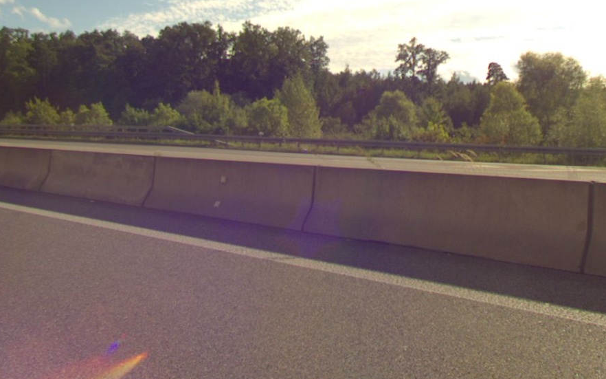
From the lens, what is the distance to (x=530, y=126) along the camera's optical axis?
121 ft

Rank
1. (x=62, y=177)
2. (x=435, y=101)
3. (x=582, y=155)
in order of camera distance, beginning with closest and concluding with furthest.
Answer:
(x=62, y=177) → (x=582, y=155) → (x=435, y=101)

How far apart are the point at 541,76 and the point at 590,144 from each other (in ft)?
43.0

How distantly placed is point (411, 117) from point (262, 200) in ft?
134

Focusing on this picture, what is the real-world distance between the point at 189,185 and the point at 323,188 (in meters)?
2.72

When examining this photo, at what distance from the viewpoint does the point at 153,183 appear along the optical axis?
11.0m

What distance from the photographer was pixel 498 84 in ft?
120

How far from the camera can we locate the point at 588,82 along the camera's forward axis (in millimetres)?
44601

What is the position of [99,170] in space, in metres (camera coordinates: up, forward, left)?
(0.34, 12.18, 3.53)

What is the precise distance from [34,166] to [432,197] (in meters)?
9.32

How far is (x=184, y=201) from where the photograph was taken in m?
10.3

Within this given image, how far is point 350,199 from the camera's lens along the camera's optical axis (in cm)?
824

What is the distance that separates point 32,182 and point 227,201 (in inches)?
228

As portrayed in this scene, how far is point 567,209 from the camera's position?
20.8ft

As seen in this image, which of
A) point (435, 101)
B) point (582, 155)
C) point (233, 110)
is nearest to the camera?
point (582, 155)

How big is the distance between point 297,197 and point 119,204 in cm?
375

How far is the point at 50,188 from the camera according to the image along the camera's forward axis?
1302 cm

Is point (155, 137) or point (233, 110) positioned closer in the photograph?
point (155, 137)

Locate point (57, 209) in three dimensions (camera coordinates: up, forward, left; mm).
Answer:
(-281, 10929, 3787)

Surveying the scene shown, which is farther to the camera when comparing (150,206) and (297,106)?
(297,106)

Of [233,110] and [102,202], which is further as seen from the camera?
[233,110]

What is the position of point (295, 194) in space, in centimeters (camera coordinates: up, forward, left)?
(-5, 890, 9)

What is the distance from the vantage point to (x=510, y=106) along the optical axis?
3647 centimetres
